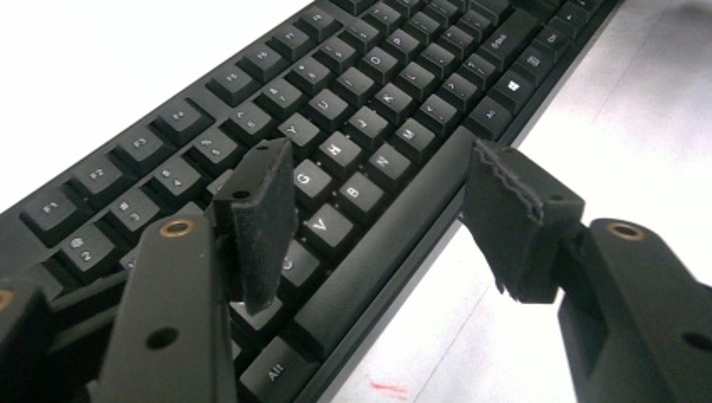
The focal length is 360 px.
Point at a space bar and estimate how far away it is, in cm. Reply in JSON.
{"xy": [328, 316], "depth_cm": 12.3}
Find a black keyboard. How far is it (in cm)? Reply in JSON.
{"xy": [378, 79], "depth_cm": 17.4}
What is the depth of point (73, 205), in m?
0.13
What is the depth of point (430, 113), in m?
0.17
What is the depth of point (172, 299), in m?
0.06
